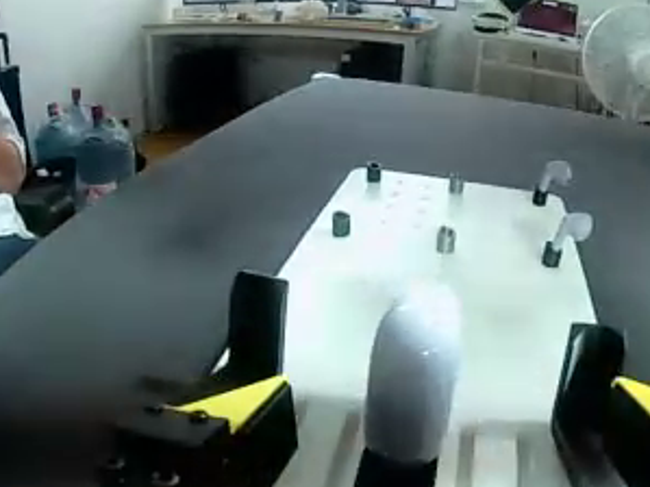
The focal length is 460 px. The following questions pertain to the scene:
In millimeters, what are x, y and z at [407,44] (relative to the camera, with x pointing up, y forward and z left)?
(920, 1953, -349)

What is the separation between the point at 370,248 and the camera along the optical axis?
9.81 inches

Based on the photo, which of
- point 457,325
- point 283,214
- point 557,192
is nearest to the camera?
point 457,325

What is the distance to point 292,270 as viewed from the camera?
23.1 cm

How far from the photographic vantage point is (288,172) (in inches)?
14.17

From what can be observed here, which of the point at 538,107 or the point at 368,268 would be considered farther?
the point at 538,107

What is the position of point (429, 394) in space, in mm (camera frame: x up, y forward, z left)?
(-38, 107, -24)

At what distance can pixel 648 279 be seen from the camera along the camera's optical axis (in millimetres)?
219

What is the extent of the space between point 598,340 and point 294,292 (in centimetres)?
13.5

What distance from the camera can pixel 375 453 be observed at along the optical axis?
115mm

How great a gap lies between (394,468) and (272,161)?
304 mm

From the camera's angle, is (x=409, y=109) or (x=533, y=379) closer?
(x=533, y=379)

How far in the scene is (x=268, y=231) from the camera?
279 mm

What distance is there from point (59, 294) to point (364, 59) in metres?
2.21

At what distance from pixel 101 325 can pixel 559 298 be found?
22.7 centimetres

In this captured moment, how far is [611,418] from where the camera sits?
0.292 ft

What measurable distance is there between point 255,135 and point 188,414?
1.255 ft

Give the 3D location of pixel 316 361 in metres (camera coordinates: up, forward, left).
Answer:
(-0.046, 0.177, 0.005)

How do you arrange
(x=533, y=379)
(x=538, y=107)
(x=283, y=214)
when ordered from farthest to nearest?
(x=538, y=107) → (x=283, y=214) → (x=533, y=379)

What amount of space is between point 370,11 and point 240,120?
2142 millimetres

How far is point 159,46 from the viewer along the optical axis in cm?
270.8

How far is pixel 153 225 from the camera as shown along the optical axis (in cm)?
28.9

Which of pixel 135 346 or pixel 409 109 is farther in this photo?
pixel 409 109
